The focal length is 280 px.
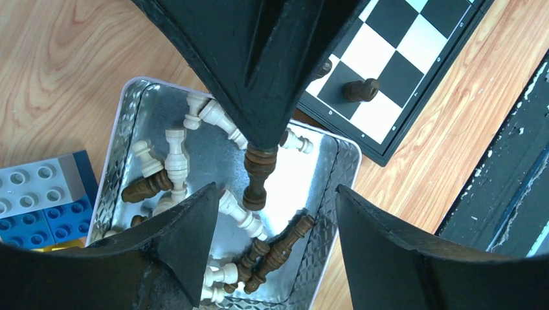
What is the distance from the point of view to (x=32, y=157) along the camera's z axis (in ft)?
0.698

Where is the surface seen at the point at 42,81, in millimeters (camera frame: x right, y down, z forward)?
(-176, -57, 206)

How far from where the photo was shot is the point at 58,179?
0.184 meters

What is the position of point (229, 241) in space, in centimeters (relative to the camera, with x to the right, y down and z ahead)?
(-4.5, 7.6, 25.1)

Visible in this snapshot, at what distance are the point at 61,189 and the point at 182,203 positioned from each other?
0.130m

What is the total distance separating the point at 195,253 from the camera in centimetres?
10.8

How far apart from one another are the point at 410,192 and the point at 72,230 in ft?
0.977

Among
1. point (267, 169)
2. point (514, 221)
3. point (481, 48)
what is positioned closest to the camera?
point (267, 169)

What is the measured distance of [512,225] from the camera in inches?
12.18

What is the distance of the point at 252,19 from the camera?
0.081 metres

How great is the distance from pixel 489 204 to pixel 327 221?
19.8 centimetres

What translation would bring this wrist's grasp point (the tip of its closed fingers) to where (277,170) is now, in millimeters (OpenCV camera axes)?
(-1, -6, 100)

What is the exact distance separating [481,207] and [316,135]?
209 millimetres

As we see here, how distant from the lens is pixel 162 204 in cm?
22.1

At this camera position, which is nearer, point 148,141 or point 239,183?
point 148,141

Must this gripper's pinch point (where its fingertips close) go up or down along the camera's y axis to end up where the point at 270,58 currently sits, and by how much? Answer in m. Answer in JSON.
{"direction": "up", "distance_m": 0.050}

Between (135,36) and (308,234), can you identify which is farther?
(308,234)

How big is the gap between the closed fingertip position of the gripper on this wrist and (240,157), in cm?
9.8

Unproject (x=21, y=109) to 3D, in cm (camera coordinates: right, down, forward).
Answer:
(-19.2, -3.6, 20.6)

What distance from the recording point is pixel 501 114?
0.940 feet

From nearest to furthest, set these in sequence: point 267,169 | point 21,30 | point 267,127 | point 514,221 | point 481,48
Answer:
1. point 267,127
2. point 267,169
3. point 21,30
4. point 481,48
5. point 514,221

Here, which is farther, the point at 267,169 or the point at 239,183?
the point at 239,183

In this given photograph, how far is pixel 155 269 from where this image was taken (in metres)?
0.072

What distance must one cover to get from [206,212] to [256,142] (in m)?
0.038

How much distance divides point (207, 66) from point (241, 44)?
1.2 cm

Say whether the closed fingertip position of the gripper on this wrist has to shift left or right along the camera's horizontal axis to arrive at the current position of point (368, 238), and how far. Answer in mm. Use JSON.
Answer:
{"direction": "right", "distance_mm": 32}

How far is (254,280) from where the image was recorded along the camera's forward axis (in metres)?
0.246
